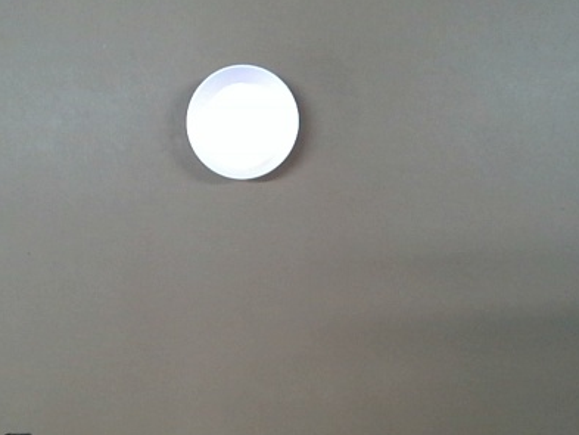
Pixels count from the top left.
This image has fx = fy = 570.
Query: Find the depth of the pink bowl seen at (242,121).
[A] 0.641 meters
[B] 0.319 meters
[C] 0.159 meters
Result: [A] 0.641 meters
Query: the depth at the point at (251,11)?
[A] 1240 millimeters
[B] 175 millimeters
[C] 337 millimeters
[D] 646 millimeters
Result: [D] 646 millimeters
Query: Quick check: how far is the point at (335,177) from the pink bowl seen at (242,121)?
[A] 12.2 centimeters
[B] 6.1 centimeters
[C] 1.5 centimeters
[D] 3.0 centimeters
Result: [A] 12.2 centimeters
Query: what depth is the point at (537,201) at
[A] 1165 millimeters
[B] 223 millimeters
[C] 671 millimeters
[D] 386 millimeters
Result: [C] 671 millimeters
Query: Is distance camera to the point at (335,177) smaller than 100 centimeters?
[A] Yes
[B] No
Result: [A] Yes
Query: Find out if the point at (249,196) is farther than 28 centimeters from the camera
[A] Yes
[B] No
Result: [A] Yes
